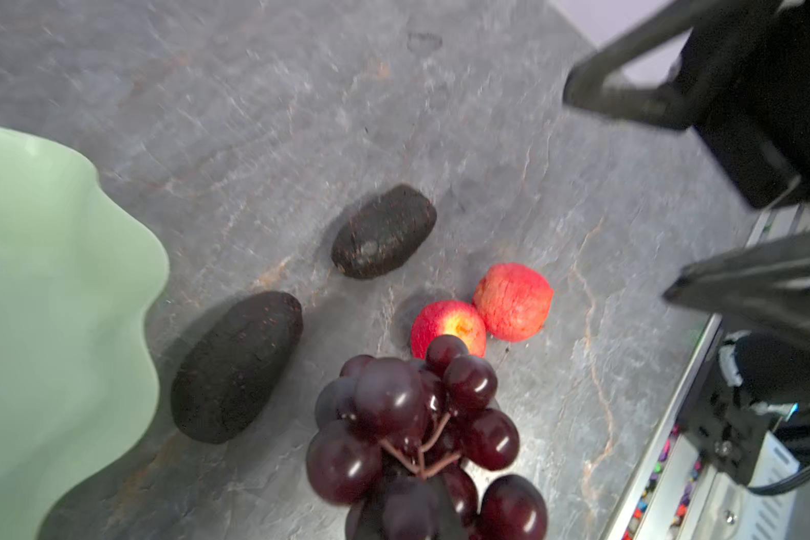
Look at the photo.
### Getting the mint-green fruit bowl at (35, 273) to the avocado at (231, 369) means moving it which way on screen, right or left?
right

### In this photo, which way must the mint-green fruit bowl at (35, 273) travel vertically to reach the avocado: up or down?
down

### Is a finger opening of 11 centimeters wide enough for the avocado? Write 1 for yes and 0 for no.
1

